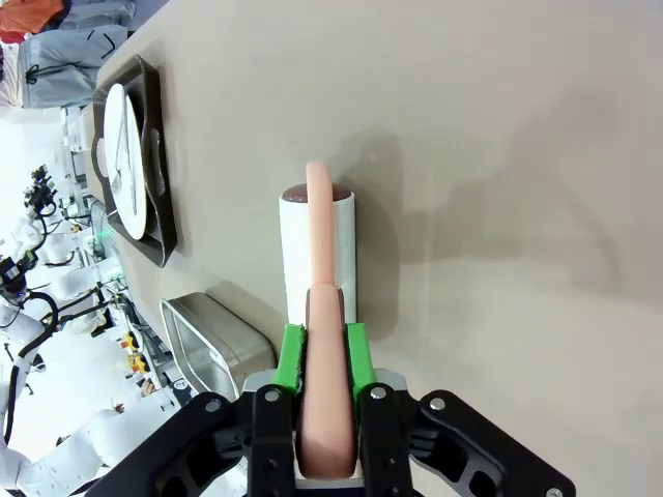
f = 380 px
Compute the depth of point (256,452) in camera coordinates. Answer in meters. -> 0.087 meters
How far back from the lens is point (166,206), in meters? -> 0.449 meters
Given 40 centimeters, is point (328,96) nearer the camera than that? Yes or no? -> Yes
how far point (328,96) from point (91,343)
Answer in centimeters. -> 356.6 centimeters
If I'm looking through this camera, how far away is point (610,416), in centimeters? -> 14.3 centimeters
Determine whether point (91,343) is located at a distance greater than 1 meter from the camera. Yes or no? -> Yes
